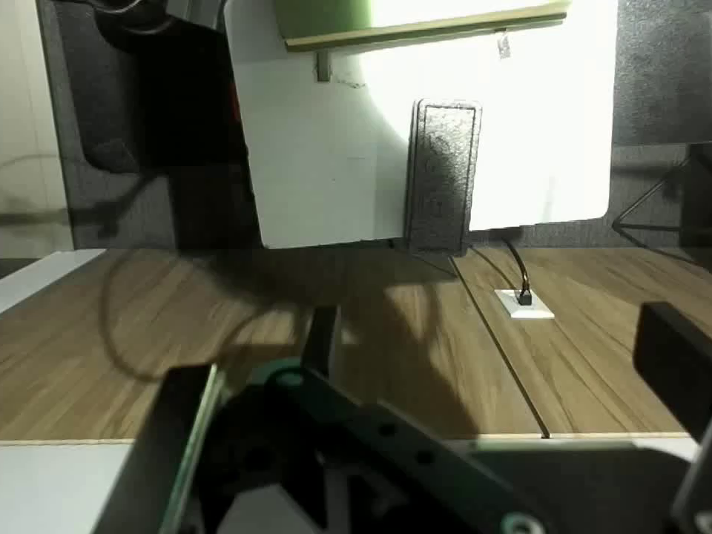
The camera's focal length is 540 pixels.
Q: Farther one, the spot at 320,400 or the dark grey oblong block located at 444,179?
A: The dark grey oblong block located at 444,179 is more distant.
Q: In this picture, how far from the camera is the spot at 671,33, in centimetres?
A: The camera is 46.3 centimetres from the spot at 671,33.
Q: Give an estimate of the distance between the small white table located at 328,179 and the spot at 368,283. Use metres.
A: About 0.793 metres, straight-line.
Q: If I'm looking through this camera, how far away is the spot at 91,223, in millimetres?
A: Maybe 1543 millimetres.
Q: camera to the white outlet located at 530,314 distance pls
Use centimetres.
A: 104.3 centimetres or so.
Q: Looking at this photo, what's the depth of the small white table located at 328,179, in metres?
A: Depth: 0.458 metres.
